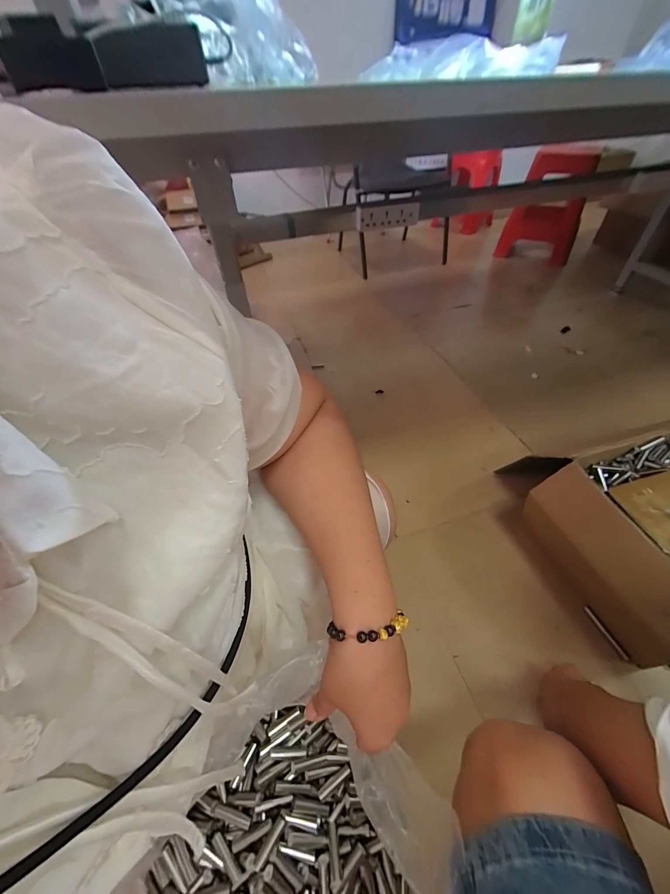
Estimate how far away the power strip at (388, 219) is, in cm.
84.3
